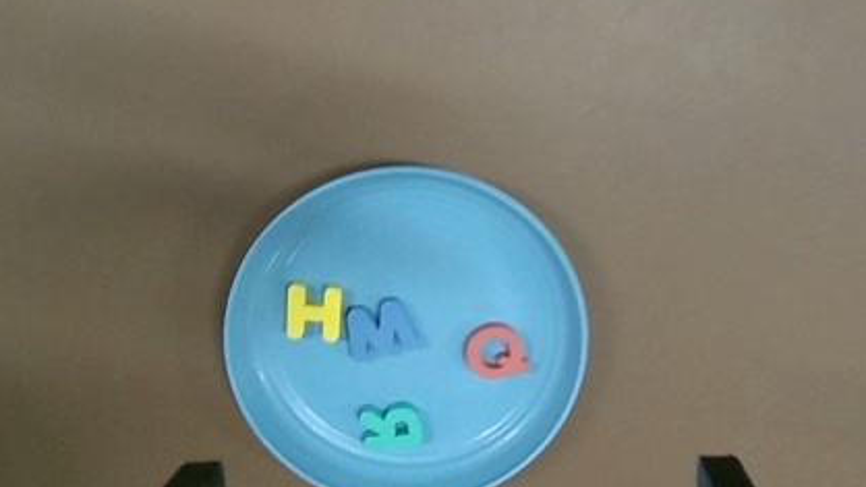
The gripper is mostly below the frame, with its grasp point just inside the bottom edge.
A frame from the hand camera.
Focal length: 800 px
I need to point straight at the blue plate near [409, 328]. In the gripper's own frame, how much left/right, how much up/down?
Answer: left: 4.7 cm, down: 5.9 cm
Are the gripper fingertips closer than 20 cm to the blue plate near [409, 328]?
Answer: nope
